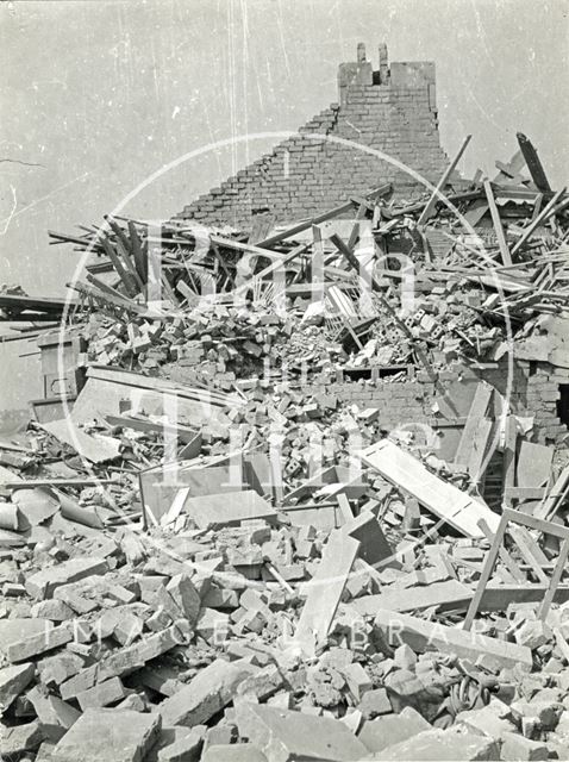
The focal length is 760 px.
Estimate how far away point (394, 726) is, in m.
3.88
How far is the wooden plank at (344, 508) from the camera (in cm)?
741.4
